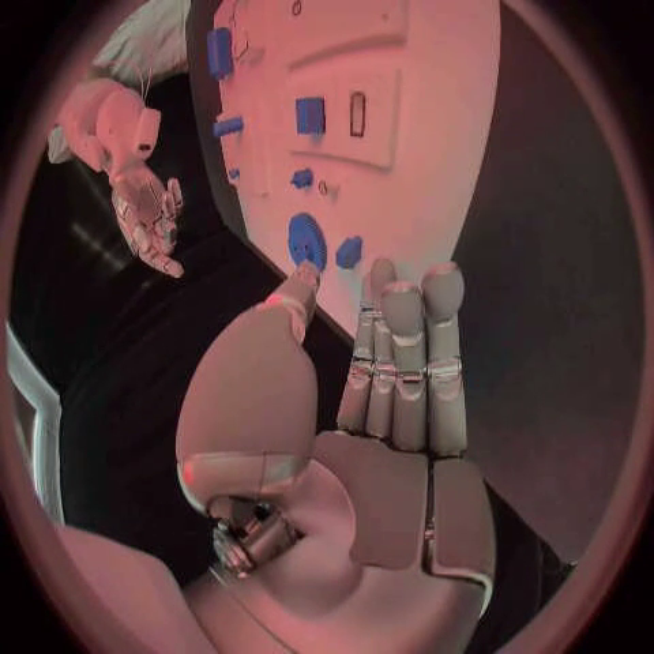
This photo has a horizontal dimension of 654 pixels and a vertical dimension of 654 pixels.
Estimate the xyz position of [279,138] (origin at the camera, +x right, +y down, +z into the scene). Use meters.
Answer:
(-0.051, -0.155, 0.148)

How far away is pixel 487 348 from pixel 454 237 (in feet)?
0.244

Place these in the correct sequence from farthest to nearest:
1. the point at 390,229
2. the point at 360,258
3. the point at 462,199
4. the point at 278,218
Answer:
the point at 278,218, the point at 360,258, the point at 390,229, the point at 462,199

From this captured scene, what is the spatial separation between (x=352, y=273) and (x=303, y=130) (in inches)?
4.43

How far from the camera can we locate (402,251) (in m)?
0.129

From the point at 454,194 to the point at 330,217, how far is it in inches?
4.35

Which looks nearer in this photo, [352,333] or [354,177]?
[354,177]

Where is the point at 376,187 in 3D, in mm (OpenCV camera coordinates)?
(34, -80, 115)

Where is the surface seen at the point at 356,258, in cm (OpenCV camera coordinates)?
(2.3, -4.8, 15.5)

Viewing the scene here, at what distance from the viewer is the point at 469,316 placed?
0.113 meters

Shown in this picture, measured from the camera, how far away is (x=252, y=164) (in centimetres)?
19.9

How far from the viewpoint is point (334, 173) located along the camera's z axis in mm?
133

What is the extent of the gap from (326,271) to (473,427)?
22.3 centimetres

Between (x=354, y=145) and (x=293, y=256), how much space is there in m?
0.124

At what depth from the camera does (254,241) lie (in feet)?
1.123

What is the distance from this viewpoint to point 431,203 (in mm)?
95

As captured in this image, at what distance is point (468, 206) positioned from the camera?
7.9cm

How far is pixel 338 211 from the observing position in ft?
0.502

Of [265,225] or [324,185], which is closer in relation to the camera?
[324,185]

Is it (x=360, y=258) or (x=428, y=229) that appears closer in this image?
(x=428, y=229)

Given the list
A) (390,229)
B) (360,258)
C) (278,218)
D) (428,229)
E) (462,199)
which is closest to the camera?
(462,199)

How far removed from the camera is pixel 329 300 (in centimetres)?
23.9

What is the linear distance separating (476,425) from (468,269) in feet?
0.482
